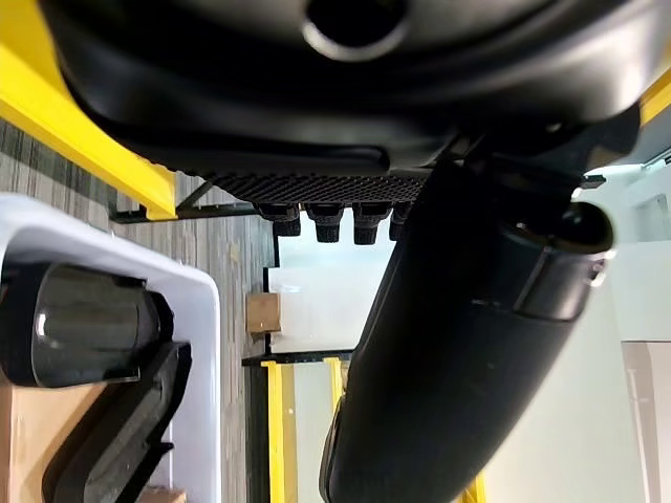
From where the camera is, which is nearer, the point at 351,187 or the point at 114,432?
the point at 351,187

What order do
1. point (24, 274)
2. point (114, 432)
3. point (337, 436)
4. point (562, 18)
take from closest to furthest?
point (562, 18) < point (337, 436) < point (24, 274) < point (114, 432)

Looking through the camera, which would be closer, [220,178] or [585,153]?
[585,153]

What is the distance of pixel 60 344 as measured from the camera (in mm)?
308

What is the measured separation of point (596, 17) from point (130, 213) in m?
1.124

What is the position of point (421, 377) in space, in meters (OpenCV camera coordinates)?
(0.015, 0.023, 0.065)

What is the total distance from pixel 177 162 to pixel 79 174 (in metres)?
0.982

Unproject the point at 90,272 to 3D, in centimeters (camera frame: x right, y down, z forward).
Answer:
(-28.1, 0.9, 34.7)

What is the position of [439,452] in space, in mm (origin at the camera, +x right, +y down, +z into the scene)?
(20, 42, 71)

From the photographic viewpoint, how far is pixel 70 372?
31.9 centimetres

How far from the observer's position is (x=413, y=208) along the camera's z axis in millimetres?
66

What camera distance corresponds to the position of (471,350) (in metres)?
0.060

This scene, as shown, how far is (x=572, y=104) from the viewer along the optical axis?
0.048 meters

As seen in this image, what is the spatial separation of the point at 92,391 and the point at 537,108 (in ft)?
1.588

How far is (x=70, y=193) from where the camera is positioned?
0.759 metres

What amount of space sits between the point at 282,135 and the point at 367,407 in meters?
0.061

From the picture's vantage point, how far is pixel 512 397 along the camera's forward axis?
2.50 inches

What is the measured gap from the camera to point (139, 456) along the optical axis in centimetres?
40.8

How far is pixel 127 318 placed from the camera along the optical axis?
397 millimetres

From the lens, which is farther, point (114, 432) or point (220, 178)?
point (114, 432)

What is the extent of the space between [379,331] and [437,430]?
0.024m

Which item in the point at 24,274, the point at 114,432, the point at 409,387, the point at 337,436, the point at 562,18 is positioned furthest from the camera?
the point at 114,432

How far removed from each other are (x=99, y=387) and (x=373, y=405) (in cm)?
44.0
